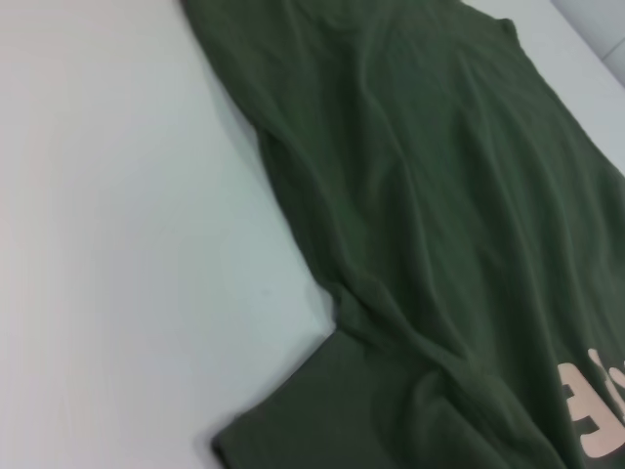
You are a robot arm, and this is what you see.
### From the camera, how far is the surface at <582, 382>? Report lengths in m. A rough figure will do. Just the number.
0.36

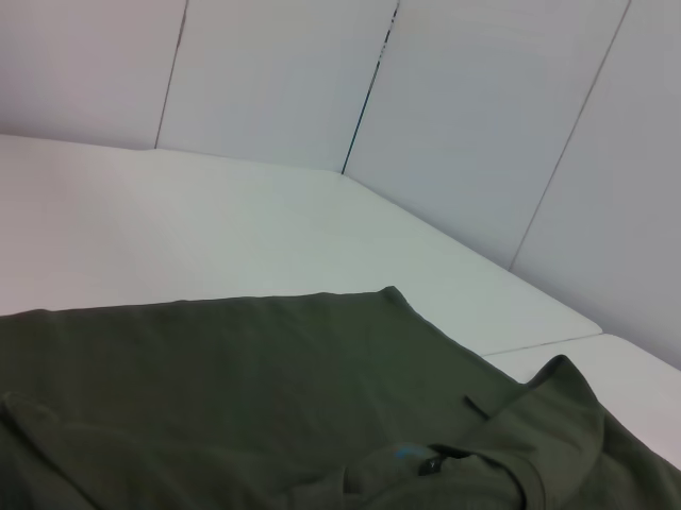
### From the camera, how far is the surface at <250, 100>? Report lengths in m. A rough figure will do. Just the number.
1.06

